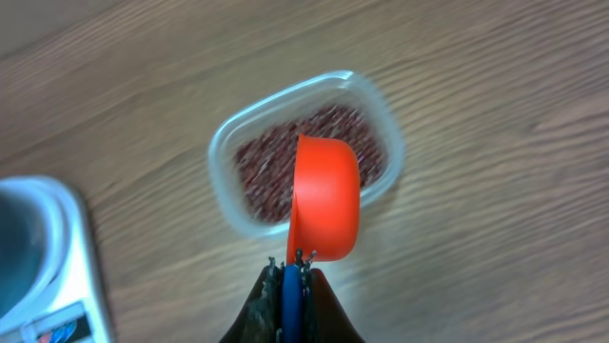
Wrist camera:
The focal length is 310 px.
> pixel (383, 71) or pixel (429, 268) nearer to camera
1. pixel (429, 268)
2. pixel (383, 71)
1.
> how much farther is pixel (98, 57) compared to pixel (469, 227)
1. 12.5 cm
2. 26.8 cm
1.
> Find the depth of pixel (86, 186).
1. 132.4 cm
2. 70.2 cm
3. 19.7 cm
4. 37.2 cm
4.
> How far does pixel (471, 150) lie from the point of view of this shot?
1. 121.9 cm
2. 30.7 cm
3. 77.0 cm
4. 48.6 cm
2.
